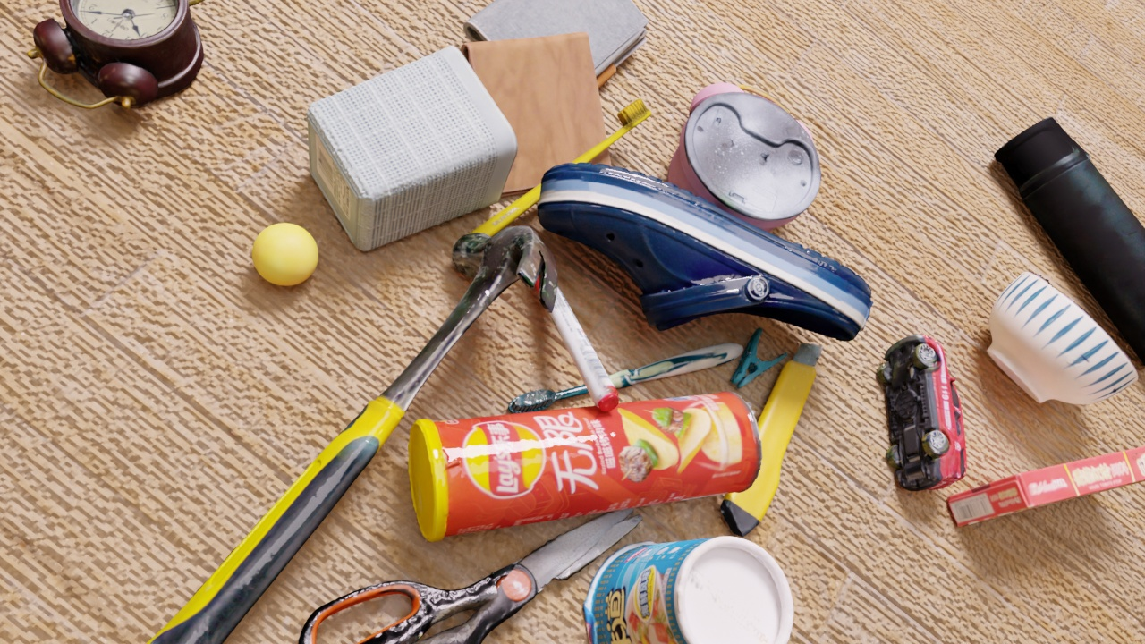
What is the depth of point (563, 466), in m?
0.48
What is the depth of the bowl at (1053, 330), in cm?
66.7
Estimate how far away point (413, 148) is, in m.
0.51
